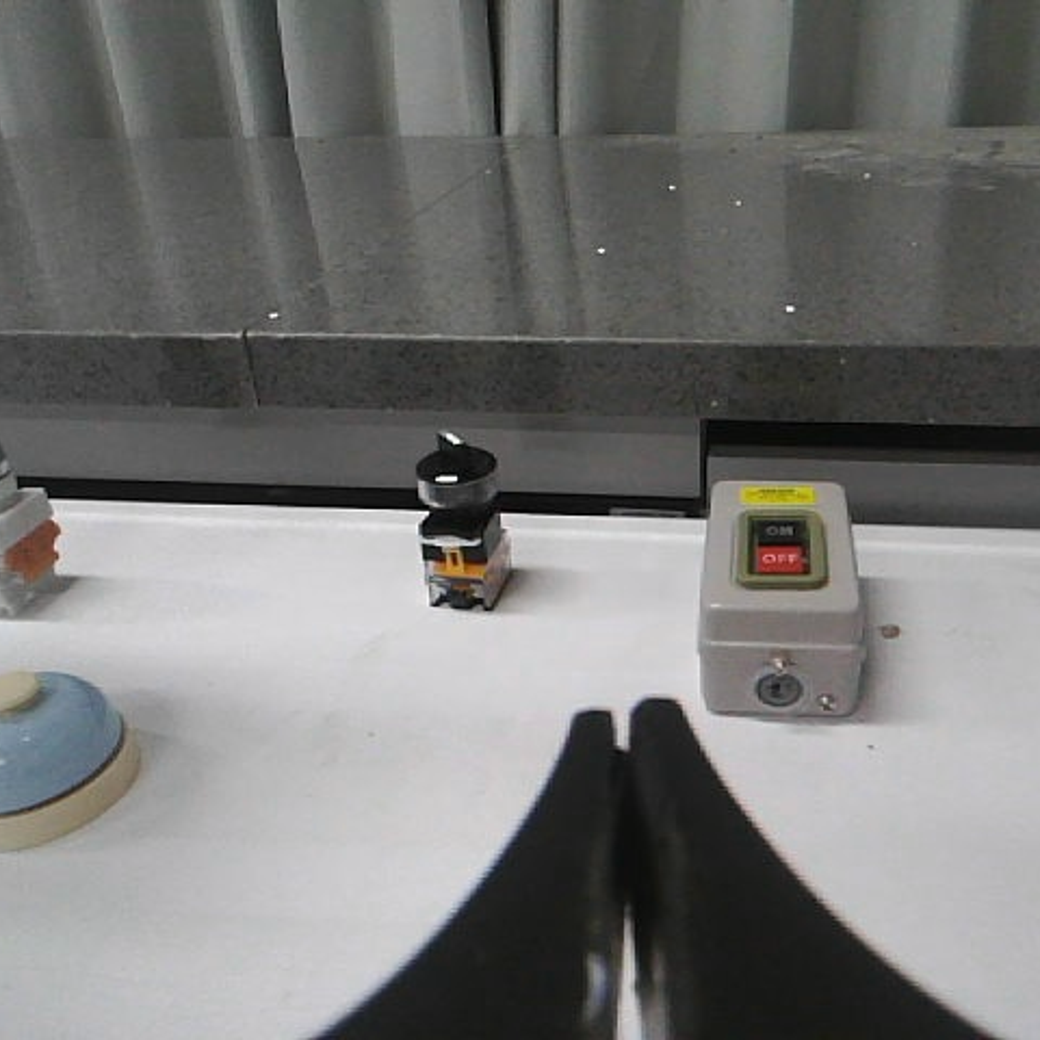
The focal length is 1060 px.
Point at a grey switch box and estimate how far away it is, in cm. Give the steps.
Position in the image: (781, 633)
Edges: (700, 599), (859, 599)
Span in pixels = 859 - 700 = 159 px
True span ~ 5.6 cm
Distance = focal length * true span / span in pixels = 1060 * 5.6 / 159 = 37.3 cm
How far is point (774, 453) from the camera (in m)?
0.521
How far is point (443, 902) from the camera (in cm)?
33.0
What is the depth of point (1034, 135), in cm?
95.4
